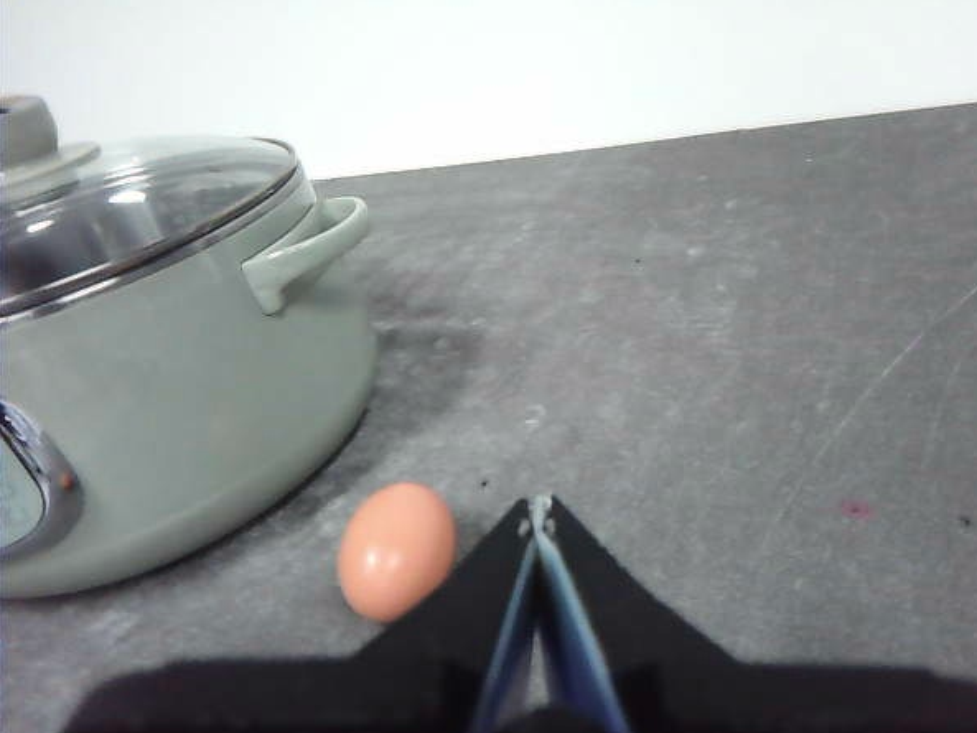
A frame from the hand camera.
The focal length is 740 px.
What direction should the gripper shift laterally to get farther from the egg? right
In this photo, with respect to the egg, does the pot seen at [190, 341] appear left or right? left
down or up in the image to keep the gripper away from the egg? up
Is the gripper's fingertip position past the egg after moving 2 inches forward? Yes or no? No.
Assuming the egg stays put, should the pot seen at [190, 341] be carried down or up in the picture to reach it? down
